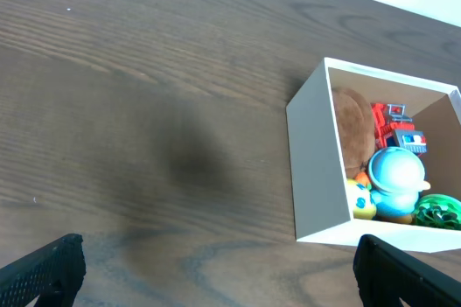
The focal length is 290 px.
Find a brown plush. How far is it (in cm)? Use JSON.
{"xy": [352, 106], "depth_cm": 31.0}
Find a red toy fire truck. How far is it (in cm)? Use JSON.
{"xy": [397, 133], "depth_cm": 33.6}
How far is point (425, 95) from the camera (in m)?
0.36
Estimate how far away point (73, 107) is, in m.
0.33
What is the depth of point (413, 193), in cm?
30.5
